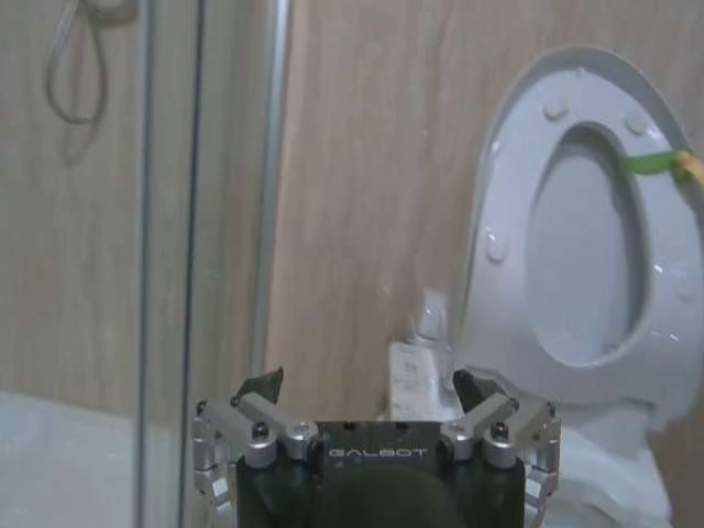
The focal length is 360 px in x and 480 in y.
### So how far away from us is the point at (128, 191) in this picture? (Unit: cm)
Approx. 90.5 cm

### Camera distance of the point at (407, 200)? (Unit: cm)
Approx. 87.6 cm

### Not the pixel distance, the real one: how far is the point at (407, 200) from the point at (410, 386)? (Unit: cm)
Approx. 37.1 cm

